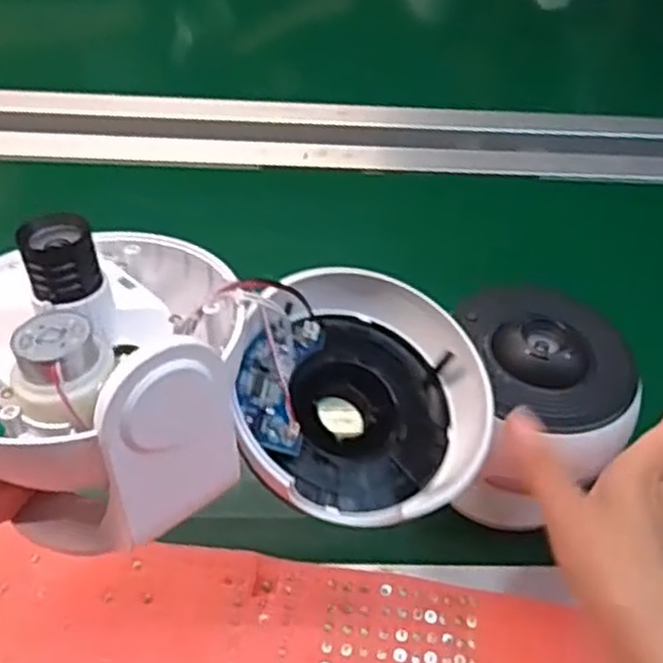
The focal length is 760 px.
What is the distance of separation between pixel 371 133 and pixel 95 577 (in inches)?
19.90

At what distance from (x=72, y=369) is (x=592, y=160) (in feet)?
2.130

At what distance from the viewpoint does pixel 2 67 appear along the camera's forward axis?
121.4cm

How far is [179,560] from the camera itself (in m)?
0.410

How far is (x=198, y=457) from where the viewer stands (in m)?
0.270

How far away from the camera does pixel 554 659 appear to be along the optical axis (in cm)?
37.2

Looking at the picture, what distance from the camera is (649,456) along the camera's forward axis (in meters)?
0.340

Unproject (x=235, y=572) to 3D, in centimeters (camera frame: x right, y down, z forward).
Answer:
(-5.0, 12.6, 40.4)

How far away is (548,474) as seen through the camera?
1.091 feet

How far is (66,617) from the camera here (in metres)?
0.387

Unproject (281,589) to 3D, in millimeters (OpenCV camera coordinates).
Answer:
(-26, 134, 400)

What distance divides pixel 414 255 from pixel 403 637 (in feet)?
1.398

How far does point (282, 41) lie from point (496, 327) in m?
1.827

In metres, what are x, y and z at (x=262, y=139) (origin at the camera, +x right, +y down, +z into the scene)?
(-0.066, -0.186, 0.738)

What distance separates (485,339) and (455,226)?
1.128ft

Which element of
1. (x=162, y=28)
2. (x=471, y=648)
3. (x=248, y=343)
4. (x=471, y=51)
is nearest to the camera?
(x=248, y=343)

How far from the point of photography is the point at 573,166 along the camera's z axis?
0.757m

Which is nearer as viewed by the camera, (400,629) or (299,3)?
(400,629)

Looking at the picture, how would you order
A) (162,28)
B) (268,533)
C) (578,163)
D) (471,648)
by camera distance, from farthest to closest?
(162,28) > (578,163) > (268,533) > (471,648)

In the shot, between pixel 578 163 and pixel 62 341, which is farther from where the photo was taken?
pixel 578 163

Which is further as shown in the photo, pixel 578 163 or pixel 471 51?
pixel 471 51

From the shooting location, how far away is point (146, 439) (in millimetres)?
249

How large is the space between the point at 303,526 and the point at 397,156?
16.17 inches
